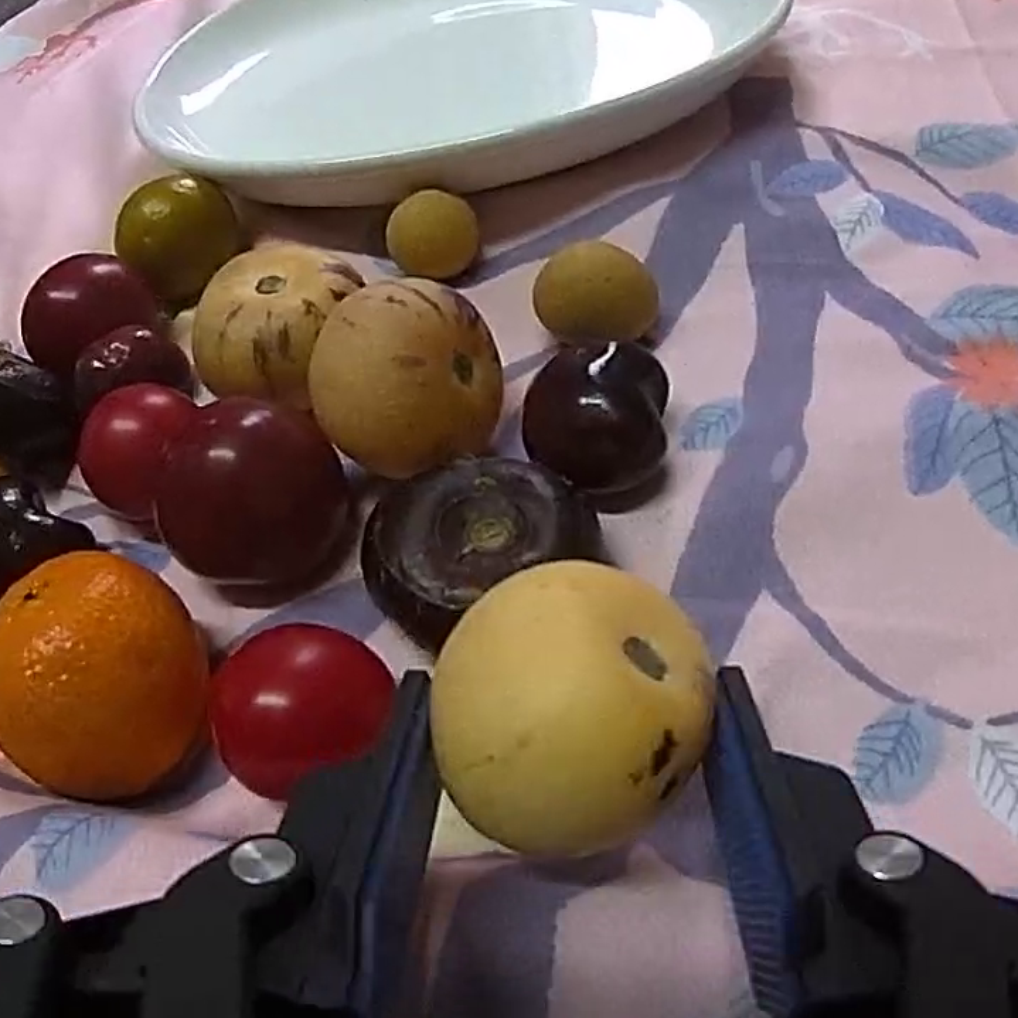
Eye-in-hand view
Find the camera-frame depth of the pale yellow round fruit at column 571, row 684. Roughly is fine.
roughly 10 cm
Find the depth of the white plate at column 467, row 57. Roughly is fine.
roughly 32 cm
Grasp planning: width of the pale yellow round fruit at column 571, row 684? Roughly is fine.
roughly 4 cm
